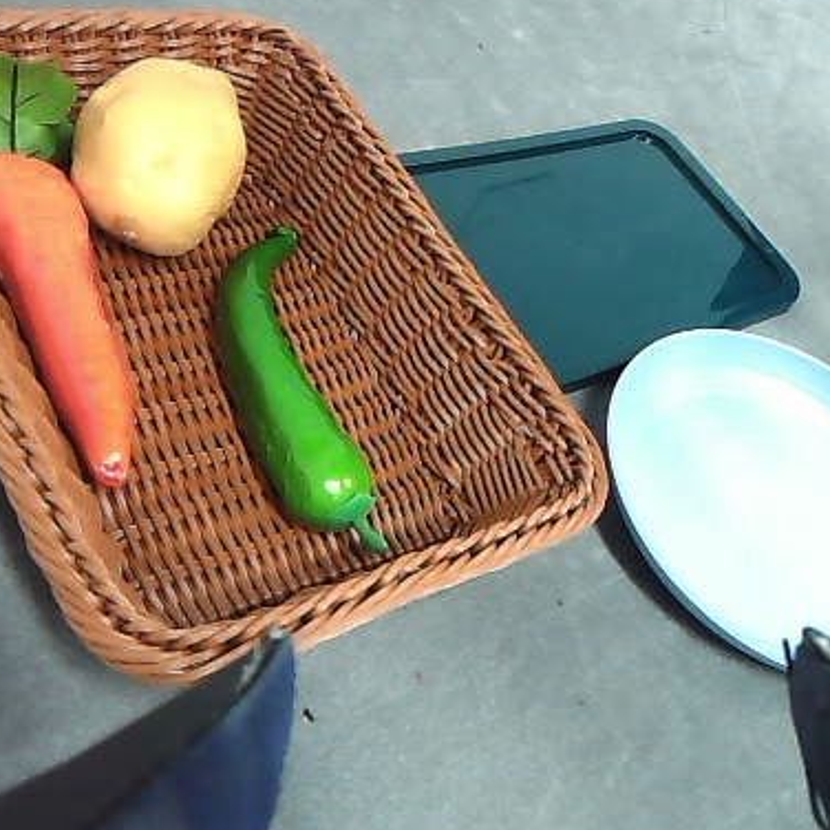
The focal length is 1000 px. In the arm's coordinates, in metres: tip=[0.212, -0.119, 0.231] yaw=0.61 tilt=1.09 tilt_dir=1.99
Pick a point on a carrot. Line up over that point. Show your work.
Carrot: pixel (47, 307)
Spot straight below the gripper: below the image
Gap right in the image ≈ -0.125 m
Gap up in the image ≈ 0.203 m
Image right, in the arm's axes = (cos(yaw), sin(yaw)) = (cos(0.61), sin(0.61)) = (0.820, 0.573)
Image up, in the arm's axes = (-sin(yaw), cos(yaw)) = (-0.573, 0.820)
Move = gap right * image right + gap up * image up = -0.125 * (0.820, 0.573) + 0.203 * (-0.573, 0.820) = (-0.219, 0.095) m
Target = tip + move = (0.212, -0.119) + (-0.219, 0.095) = (-0.007, -0.024) m
Length of the move = sqrt((-0.219)^2 + 0.095^2) = 0.239 m
Lined up before the move (within 0.02 m)? 0.239 >= 0.02, so no
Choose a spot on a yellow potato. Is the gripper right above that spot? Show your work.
Yellow potato: pixel (162, 153)
Spot straight below the gripper: below the image
Gap right in the image ≈ -0.104 m
Gap up in the image ≈ 0.272 m
Image right, in the arm's axes = (cos(yaw), sin(yaw)) = (cos(0.61), sin(0.61)) = (0.820, 0.573)
Image up, in the arm's axes = (-sin(yaw), cos(yaw)) = (-0.573, 0.820)
Move = gap right * image right + gap up * image up = -0.104 * (0.820, 0.573) + 0.272 * (-0.573, 0.820) = (-0.241, 0.163) m
Target = tip + move = (0.212, -0.119) + (-0.241, 0.163) = (-0.029, 0.044) m
Length of the move = sqrt((-0.241)^2 + 0.163^2) = 0.291 m
Lined up (within 0.02 m)? 0.291 >= 0.02, so no
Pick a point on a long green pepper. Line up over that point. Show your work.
Long green pepper: pixel (290, 405)
Spot straight below the gripper: below the image
Gap right in the image ≈ -0.037 m
Gap up in the image ≈ 0.187 m
Image right, in the arm's axes = (cos(yaw), sin(yaw)) = (cos(0.61), sin(0.61)) = (0.820, 0.573)
Image up, in the arm's axes = (-sin(yaw), cos(yaw)) = (-0.573, 0.820)
Move = gap right * image right + gap up * image up = -0.037 * (0.820, 0.573) + 0.187 * (-0.573, 0.820) = (-0.137, 0.132) m
Target = tip + move = (0.212, -0.119) + (-0.137, 0.132) = (0.075, 0.013) m
Length of the move = sqrt((-0.137)^2 + 0.132^2) = 0.190 m
Lined up before the move (within 0.02 m)? 0.190 >= 0.02, so no
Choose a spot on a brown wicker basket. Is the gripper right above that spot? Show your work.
Brown wicker basket: pixel (488, 486)
Spot straight below the gripper: below the image
Gap right in the image ≈ 0.044 m
Gap up in the image ≈ 0.187 m
Image right, in the arm's axes = (cos(yaw), sin(yaw)) = (cos(0.61), sin(0.61)) = (0.820, 0.573)
Image up, in the arm's axes = (-sin(yaw), cos(yaw)) = (-0.573, 0.820)
Move = gap right * image right + gap up * image up = 0.044 * (0.820, 0.573) + 0.187 * (-0.573, 0.820) = (-0.071, 0.179) m
Target = tip + move = (0.212, -0.119) + (-0.071, 0.179) = (0.141, 0.060) m
Length of the move = sqrt((-0.071)^2 + 0.179^2) = 0.193 m
Lined up (within 0.02 m)? 0.193 >= 0.02, so no
